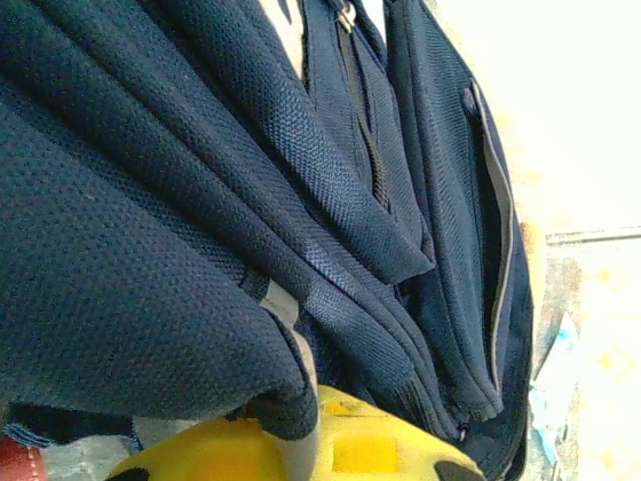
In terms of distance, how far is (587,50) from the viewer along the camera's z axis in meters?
0.469

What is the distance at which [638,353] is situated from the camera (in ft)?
2.284

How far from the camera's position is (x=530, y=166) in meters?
0.599

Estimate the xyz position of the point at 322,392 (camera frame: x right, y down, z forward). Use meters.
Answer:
(0.000, 0.029, 0.087)

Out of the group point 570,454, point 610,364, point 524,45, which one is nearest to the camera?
point 524,45

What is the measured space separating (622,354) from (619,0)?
52.4 cm

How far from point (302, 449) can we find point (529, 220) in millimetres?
579

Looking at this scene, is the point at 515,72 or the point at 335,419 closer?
the point at 335,419

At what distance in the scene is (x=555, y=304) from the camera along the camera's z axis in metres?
0.623

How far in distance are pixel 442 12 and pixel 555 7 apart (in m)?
0.102

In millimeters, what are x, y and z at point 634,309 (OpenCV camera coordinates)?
(490, 108, 722)

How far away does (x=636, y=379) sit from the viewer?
0.683 metres

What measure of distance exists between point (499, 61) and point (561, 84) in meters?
0.077

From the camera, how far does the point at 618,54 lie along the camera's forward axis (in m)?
0.467

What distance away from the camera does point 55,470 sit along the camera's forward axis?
0.164m

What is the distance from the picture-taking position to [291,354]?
6.5 centimetres

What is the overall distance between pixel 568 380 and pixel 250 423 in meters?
0.629

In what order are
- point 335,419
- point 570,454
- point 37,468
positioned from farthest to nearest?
point 570,454 > point 37,468 > point 335,419

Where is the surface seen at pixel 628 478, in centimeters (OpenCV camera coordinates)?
(42.8, 33.1, 64.1)

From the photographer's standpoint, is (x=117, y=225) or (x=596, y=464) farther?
(x=596, y=464)

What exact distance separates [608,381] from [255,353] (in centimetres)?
80.9

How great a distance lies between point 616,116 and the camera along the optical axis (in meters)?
0.539

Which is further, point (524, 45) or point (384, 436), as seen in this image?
point (524, 45)
